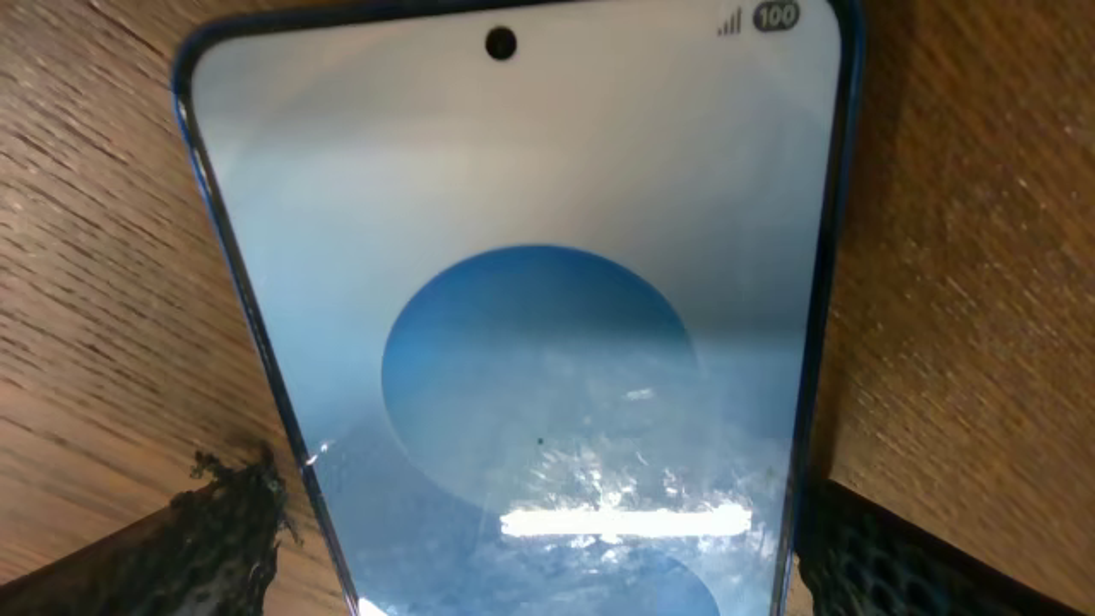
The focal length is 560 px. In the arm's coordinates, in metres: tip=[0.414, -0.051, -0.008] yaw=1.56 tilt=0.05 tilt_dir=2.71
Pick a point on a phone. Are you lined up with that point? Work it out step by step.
Phone: pixel (522, 182)
Going straight down, the gripper lands at: (543, 505)
Error right in the picture ≈ -0.003 m
Error up in the picture ≈ 0.055 m
Picture right, in the arm's axes = (cos(yaw), sin(yaw)) = (cos(1.56), sin(1.56)) = (0.011, 1.000)
Picture up, in the arm's axes = (-sin(yaw), cos(yaw)) = (-1.000, 0.011)
Move = error right * picture right + error up * picture up = -0.003 * (0.011, 1.000) + 0.055 * (-1.000, 0.011) = (-0.055, -0.002) m
New position = tip + move = (0.414, -0.051) + (-0.055, -0.002) = (0.359, -0.053) m
Distance to move = sqrt((-0.055)^2 + (-0.002)^2) = 0.055 m
Lined up (within 0.02 m)? 0.055 >= 0.02, so no
